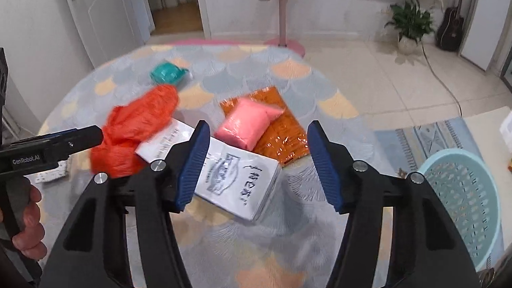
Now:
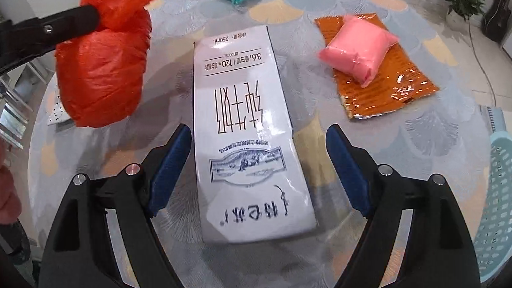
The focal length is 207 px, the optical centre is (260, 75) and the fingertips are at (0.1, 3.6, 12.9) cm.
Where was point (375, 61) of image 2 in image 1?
[252, 137]
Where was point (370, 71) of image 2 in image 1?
[246, 146]
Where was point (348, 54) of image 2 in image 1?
[230, 135]
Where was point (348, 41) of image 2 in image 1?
[232, 123]
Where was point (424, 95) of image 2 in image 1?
[305, 154]
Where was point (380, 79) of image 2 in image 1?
[264, 147]
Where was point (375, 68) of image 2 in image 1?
[252, 143]
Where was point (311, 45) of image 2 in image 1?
[214, 124]
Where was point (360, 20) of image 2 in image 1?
[248, 102]
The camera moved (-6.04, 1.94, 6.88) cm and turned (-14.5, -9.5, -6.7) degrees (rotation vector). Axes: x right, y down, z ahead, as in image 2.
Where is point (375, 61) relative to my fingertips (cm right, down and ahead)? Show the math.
In image 1: (252, 137)
Lens distortion: too large to triangulate
Depth: about 12.7 cm
Right of the camera: about 7.9 cm
Down from the camera: about -1.0 cm
Offset = (right, down, depth) - fingertips = (7.9, -1.0, 12.7) - (0.1, 3.6, 12.9) = (7.8, -4.6, -0.2) cm
Would the fingertips close on that exact spot? no
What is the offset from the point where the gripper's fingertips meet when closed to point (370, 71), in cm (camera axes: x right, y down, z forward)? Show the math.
In image 1: (246, 146)
Lens distortion: too large to triangulate
Depth: about 12.6 cm
Right of the camera: about 7.4 cm
Down from the camera: about -0.3 cm
Offset = (right, down, depth) - fingertips = (7.4, -0.3, 12.6) - (0.1, 3.6, 12.9) = (7.3, -3.9, -0.3) cm
Would the fingertips close on that exact spot? no
